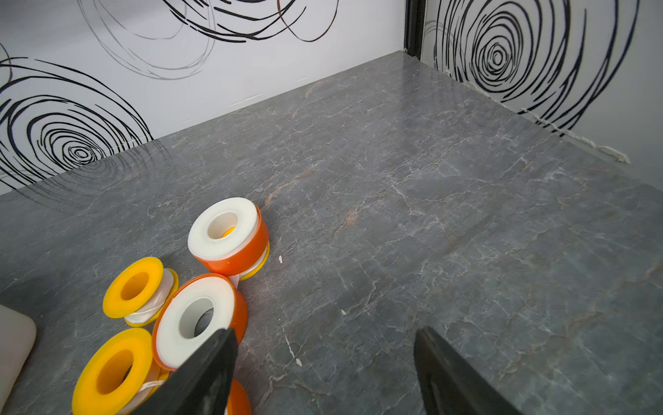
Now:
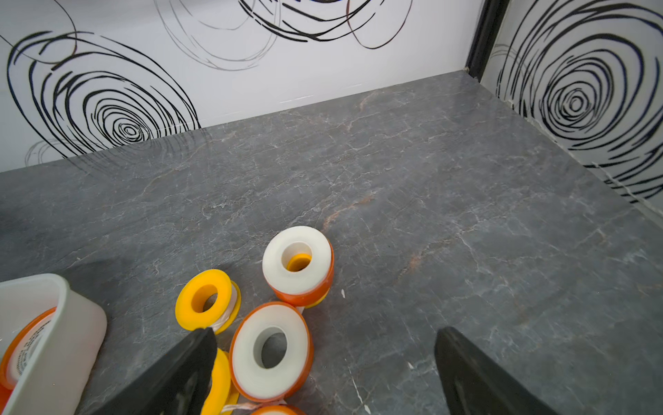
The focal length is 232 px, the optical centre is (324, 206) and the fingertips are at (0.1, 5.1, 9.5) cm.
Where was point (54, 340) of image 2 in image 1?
out of view
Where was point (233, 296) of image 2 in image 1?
[168, 280]
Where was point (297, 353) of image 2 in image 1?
[223, 317]
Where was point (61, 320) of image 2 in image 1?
out of view
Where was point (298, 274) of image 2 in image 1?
[223, 240]
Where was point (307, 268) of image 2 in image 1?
[232, 232]
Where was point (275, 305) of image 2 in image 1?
[204, 278]
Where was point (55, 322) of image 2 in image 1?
out of view
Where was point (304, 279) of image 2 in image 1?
[228, 243]
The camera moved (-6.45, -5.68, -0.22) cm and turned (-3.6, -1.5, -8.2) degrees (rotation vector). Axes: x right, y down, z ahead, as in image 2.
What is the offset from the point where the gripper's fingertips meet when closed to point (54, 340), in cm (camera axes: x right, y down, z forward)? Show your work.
In image 1: out of view, so can't triangulate
Estimated depth ≈ 19.2 cm
Right of the camera ≈ -22.4 cm
Down from the camera ≈ 10.3 cm
From the fingertips = (right, down, depth) - fingertips = (-22.4, 10.3, 19.2) - (0.1, 5.1, 9.5) = (-22.5, 5.2, 9.7) cm
Between the fingers? no
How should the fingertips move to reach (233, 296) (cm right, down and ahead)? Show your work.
In image 1: (168, 280)
Lens distortion: small
Corrected for the turn = (168, 280) rotated by (3.6, 1.5, 8.2) degrees = (171, 241)
Disparity in x = 171 - 233 = -62 px
Pixels from centre = 171 - 324 = -153 px
Depth = (focal length × move right - pixels from centre × move ahead) / disparity = (232 × (-6.45) - (-153) × (-0.22)) / (-62) = (-1496.4 - 33.66) / (-62) = -1530.06 / (-62) = 24.7 cm
Right of the camera ≈ -9.7 cm
Down from the camera ≈ 8.9 cm
From the fingertips = (right, down, depth) - fingertips = (-9.7, 8.9, 24.7) - (0.1, 5.1, 9.5) = (-9.8, 3.8, 15.2) cm
Between the fingers? no
